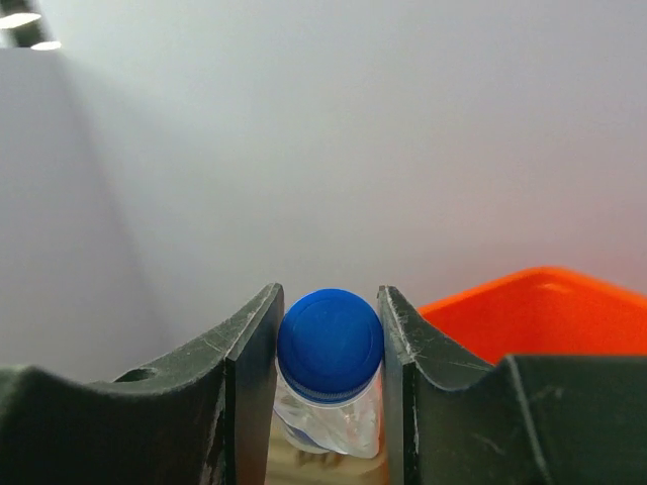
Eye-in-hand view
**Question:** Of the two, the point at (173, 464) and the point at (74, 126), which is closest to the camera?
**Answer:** the point at (173, 464)

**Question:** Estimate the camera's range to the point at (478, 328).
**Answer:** 22.8 inches

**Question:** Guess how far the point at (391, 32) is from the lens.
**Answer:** 24.7 inches

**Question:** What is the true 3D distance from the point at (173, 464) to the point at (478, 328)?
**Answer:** 22.6 inches

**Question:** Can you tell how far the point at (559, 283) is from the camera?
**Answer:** 22.8 inches

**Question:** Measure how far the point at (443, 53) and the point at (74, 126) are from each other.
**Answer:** 29.7 inches

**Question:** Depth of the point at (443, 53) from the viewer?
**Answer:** 23.9 inches

